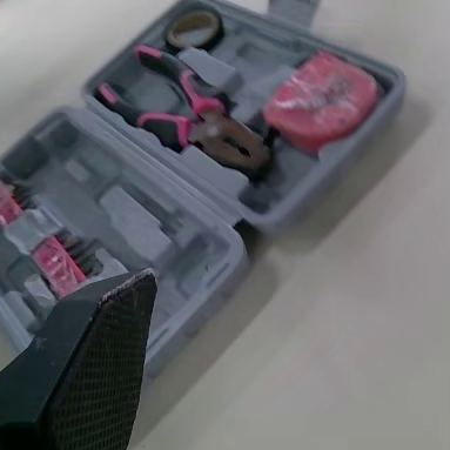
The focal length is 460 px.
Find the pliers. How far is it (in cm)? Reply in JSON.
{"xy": [219, 135], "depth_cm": 27.4}
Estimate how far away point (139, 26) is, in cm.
37.5
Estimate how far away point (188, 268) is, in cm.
23.8
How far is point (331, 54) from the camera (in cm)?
28.4
